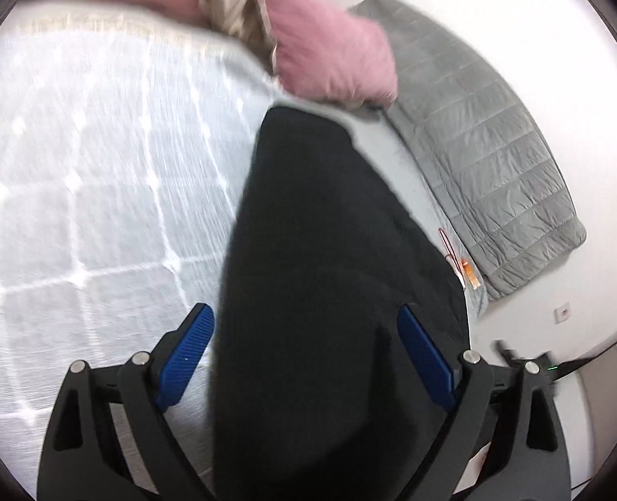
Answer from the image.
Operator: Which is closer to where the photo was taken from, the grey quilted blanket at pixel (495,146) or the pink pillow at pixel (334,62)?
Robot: pink pillow
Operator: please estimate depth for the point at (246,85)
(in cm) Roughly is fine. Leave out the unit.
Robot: 28
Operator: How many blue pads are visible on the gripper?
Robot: There are two blue pads visible on the gripper.
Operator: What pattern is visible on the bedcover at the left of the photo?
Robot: The bedcover has a grid of pale lines that cross one another.
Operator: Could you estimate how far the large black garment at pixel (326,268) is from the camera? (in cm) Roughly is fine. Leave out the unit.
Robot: 13
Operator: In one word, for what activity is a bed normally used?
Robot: Sleeping
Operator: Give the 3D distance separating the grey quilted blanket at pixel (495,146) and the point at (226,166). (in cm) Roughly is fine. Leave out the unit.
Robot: 102
